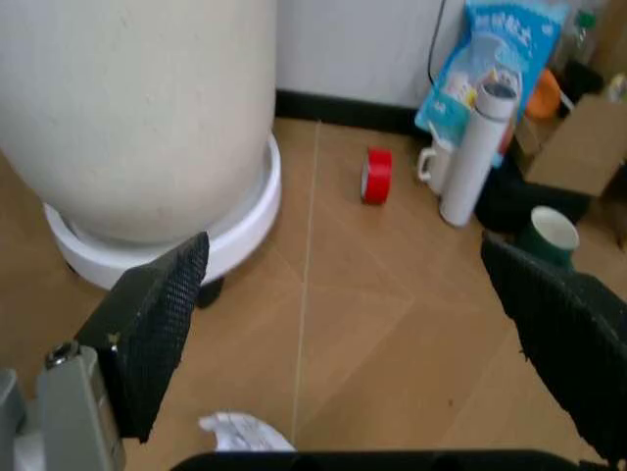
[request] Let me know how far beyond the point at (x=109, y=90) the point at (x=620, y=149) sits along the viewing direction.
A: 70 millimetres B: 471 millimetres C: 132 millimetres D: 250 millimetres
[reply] D: 250 millimetres
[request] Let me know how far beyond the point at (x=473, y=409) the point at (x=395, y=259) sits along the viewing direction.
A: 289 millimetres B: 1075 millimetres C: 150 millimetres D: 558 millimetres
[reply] C: 150 millimetres
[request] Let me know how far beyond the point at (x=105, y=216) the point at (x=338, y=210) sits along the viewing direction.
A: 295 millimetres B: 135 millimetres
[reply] A: 295 millimetres
